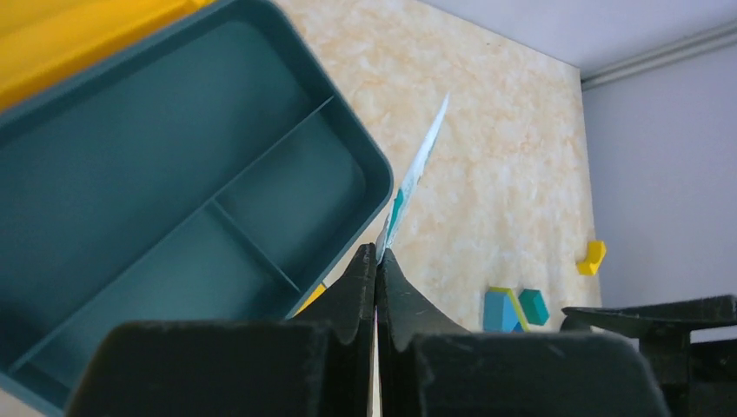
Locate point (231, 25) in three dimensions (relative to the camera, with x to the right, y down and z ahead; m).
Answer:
(-0.089, -0.114, 0.232)

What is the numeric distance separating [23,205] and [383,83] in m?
0.35

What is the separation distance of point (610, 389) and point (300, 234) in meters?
0.23

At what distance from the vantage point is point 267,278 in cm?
23.3

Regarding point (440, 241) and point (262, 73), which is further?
point (440, 241)

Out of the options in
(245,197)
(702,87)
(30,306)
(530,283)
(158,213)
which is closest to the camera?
(30,306)

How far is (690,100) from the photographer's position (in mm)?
673

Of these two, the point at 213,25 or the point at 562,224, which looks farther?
the point at 562,224

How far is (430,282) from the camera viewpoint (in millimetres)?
463

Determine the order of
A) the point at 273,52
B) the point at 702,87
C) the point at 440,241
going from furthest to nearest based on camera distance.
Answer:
the point at 702,87 > the point at 440,241 > the point at 273,52

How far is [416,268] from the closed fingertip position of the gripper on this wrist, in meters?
0.31

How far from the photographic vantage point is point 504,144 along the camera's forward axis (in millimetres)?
581

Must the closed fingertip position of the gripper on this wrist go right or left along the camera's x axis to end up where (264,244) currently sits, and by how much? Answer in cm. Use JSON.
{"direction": "left", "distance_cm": 6.8}

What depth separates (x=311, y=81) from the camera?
248mm

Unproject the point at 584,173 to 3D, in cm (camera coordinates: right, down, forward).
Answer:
(41.8, -7.0, 74.4)

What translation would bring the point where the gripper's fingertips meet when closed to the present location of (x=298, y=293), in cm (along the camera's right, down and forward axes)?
(-4.5, 3.1, 7.2)

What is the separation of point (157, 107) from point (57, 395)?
14.4cm

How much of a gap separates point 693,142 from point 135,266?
86.3 centimetres

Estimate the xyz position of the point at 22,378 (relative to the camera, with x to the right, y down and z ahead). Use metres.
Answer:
(-0.142, 0.068, 0.150)

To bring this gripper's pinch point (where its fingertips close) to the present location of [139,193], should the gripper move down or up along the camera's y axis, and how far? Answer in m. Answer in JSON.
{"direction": "up", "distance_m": 0.027}

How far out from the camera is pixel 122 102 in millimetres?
194

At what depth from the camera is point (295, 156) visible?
0.25 m

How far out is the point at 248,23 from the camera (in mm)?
237

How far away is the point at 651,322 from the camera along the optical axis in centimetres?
30.5

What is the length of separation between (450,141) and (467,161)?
40 millimetres

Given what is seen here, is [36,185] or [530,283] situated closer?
[36,185]

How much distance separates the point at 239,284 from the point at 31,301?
9.3cm
